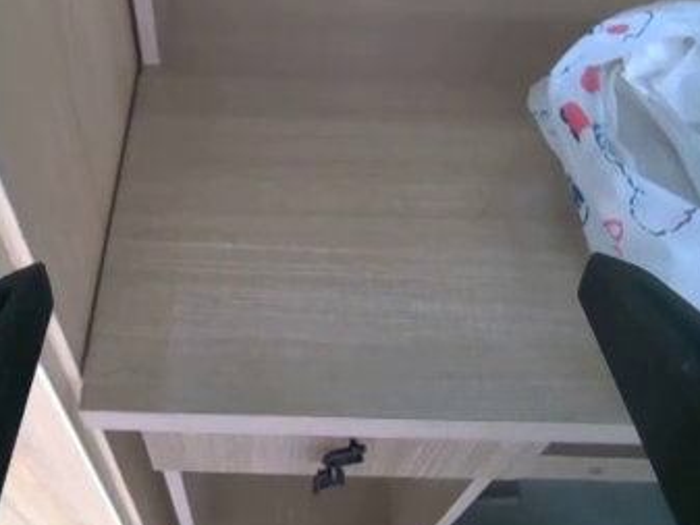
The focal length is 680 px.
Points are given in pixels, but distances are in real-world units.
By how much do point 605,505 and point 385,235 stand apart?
859mm

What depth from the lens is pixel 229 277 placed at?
457 mm

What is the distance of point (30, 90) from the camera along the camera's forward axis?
29.9 cm

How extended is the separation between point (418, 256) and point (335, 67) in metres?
0.209

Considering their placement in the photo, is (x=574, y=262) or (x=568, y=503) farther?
(x=568, y=503)

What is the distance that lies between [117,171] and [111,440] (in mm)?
200

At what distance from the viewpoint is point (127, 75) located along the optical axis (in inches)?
20.82

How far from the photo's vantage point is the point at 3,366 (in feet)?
0.329

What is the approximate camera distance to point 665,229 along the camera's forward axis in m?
0.400

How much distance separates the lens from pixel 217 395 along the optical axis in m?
0.404

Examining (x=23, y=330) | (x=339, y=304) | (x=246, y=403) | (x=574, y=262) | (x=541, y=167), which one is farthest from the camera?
(x=541, y=167)

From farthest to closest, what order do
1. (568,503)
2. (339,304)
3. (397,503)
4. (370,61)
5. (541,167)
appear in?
(568,503) > (397,503) > (370,61) > (541,167) > (339,304)

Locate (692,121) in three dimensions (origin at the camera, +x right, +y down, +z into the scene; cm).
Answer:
(26.9, -11.0, 59.6)

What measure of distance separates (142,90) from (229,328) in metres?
0.241

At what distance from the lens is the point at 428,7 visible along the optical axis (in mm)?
676

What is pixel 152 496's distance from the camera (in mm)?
668

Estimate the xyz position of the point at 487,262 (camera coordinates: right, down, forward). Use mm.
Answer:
(94, 2, 497)

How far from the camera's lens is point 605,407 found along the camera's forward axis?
0.439 metres

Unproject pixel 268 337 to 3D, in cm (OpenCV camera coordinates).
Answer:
(-5.2, 4.9, 43.3)

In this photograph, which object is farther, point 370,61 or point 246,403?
point 370,61

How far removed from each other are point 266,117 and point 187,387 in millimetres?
248

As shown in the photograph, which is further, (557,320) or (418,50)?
(418,50)

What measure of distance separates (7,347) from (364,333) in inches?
13.82
